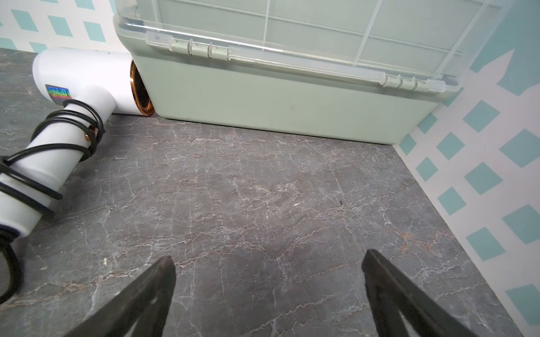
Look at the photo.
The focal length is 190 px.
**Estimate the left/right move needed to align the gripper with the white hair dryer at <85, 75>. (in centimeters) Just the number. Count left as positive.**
21.8

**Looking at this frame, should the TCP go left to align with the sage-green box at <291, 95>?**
no

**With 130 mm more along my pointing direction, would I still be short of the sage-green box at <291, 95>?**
yes

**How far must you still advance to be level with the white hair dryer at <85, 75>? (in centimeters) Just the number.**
18.0

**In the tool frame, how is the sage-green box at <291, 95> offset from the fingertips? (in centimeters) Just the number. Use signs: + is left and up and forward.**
(-3.2, 5.1, 19.3)

